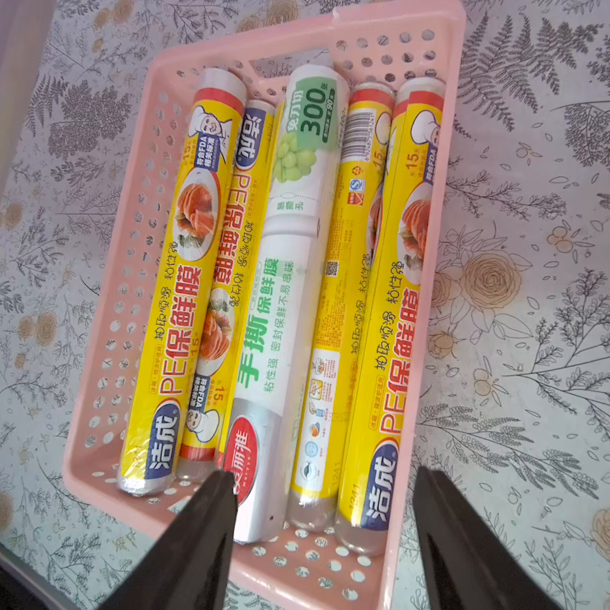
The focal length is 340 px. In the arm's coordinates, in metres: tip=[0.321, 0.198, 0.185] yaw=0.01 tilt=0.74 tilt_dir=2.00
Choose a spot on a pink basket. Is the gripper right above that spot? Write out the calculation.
Pink basket: pixel (397, 40)
Spot straight below the gripper: (397, 427)
Error right in the image ≈ 0.014 m
Error up in the image ≈ 0.239 m
Image right, in the arm's axes = (cos(yaw), sin(yaw)) = (cos(0.01), sin(0.01)) = (1.000, 0.010)
Image up, in the arm's axes = (-sin(yaw), cos(yaw)) = (-0.010, 1.000)
Move = error right × image right + error up × image up = 0.014 × (1.000, 0.010) + 0.239 × (-0.010, 1.000) = (0.012, 0.239) m
Target = tip + move = (0.321, 0.198) + (0.012, 0.239) = (0.333, 0.437) m
Distance to move = √(0.012² + 0.239²) = 0.239 m
Lined up (within 0.02 m)? 0.239 ≥ 0.02, so no
